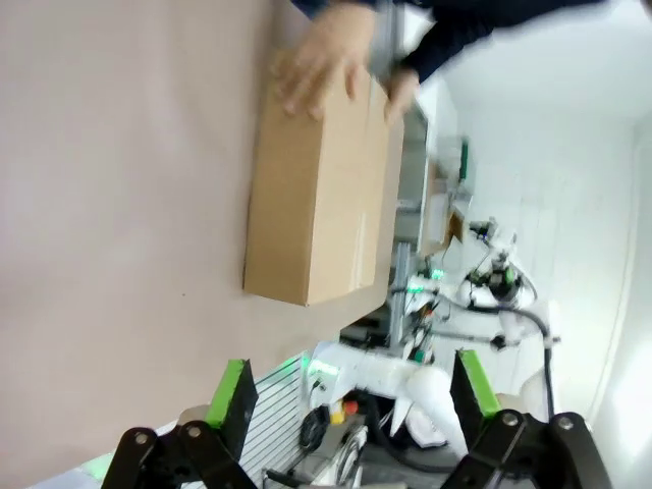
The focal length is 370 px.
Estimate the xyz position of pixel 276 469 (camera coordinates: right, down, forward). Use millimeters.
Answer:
(-139, 613, 907)

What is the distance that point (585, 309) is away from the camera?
108.78 inches

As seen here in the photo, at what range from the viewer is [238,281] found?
1.583 feet

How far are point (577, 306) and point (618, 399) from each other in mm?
1006

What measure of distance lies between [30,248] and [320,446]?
1107mm

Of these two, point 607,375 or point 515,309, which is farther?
point 607,375

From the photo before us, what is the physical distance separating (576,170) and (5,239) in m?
3.552

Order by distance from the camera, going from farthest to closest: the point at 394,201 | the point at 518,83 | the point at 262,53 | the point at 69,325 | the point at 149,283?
the point at 518,83, the point at 394,201, the point at 262,53, the point at 149,283, the point at 69,325

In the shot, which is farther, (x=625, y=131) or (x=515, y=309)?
(x=625, y=131)

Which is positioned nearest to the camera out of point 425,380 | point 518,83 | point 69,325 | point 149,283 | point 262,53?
point 69,325

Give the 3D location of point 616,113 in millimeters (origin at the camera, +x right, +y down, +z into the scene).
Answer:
(2474, -1163, 2294)

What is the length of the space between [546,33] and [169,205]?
233.9cm

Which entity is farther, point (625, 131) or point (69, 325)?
point (625, 131)

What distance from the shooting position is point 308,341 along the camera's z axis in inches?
26.97

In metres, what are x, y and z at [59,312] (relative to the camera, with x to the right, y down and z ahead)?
(-0.229, 0.053, 0.257)

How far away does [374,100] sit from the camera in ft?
1.824

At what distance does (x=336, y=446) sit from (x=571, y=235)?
9.216ft

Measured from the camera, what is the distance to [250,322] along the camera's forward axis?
51.5 cm

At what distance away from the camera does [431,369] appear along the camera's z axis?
3.026 feet

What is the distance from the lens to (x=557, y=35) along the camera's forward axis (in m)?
1.633

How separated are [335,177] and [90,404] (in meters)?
0.393

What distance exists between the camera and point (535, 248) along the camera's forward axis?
2.925 meters

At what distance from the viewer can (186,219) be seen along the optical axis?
1.269 feet
